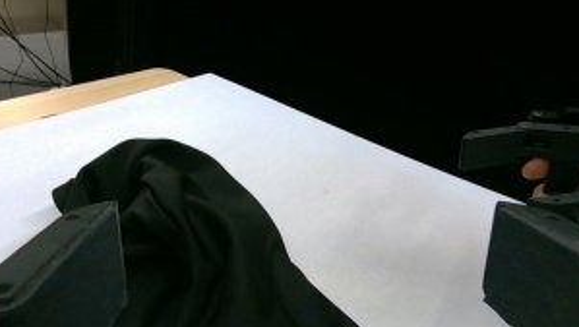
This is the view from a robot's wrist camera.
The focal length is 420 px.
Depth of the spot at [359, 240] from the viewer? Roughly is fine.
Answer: 0.37 m, roughly.
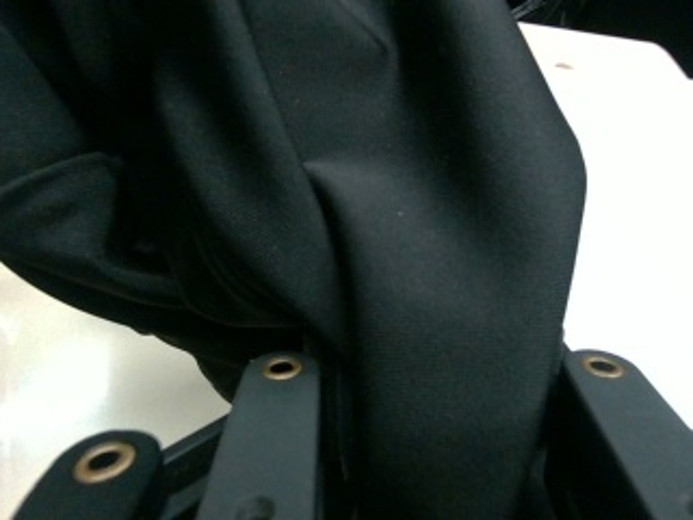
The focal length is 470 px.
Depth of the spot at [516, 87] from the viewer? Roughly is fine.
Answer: 0.07 m, roughly.
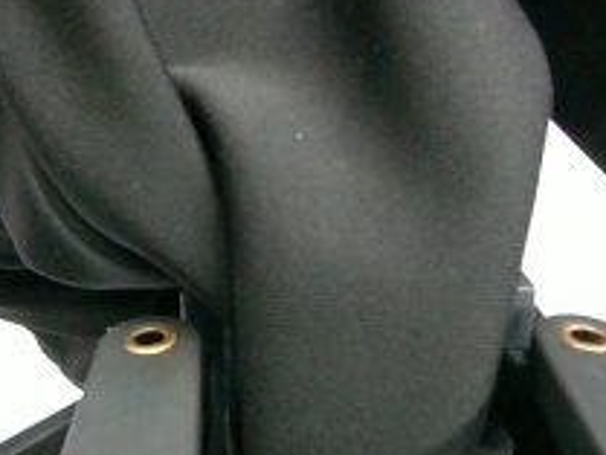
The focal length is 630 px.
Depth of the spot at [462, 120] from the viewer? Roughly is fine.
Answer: 0.07 m, roughly.
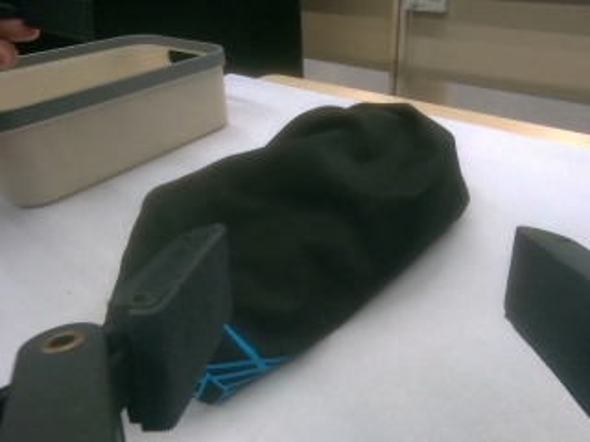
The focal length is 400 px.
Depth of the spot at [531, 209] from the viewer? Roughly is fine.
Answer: 0.32 m, roughly.
